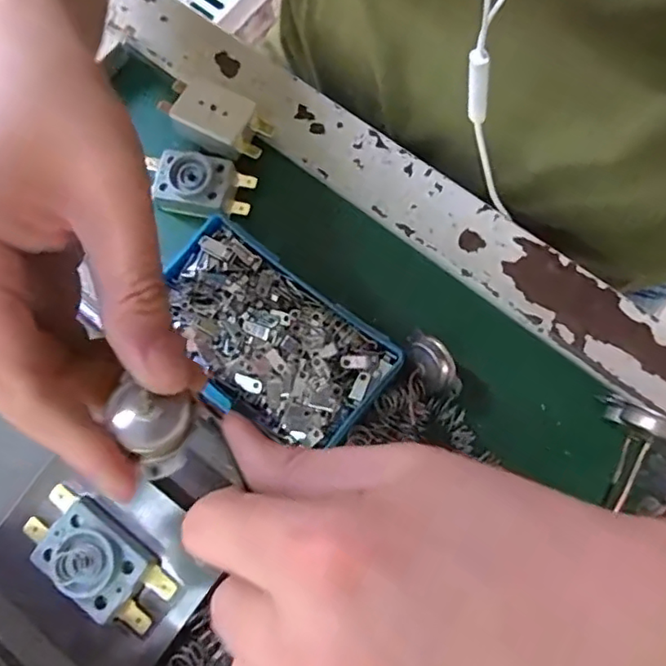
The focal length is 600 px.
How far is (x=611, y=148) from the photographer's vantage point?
271 millimetres

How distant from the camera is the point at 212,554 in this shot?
14.6cm

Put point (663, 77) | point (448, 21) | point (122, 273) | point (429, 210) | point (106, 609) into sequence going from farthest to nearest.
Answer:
point (429, 210), point (448, 21), point (663, 77), point (106, 609), point (122, 273)

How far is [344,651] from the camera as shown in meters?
0.120

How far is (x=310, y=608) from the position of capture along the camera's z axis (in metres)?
0.125

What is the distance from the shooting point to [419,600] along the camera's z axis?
0.123 meters

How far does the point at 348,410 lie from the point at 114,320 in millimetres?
128

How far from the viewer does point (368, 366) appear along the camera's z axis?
0.886 feet

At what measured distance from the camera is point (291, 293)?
0.281 meters

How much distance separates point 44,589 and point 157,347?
12.2cm

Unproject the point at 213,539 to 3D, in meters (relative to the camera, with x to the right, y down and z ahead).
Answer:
(-0.030, 0.051, 0.147)

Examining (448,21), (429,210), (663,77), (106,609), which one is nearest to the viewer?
(106,609)

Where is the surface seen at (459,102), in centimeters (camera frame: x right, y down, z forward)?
(6.2, -11.3, 29.5)

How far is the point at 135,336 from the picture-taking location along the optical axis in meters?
0.166

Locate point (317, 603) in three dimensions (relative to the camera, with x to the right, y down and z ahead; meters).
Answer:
(-0.003, 0.057, 0.125)

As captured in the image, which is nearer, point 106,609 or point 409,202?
point 106,609

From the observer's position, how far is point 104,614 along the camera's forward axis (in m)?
0.209

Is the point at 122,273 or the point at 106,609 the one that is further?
the point at 106,609

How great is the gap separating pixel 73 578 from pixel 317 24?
0.304 m

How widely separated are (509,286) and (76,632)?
0.236 m

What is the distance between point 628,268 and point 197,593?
0.937ft

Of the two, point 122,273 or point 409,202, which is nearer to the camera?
point 122,273

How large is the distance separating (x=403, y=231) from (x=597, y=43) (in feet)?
0.368
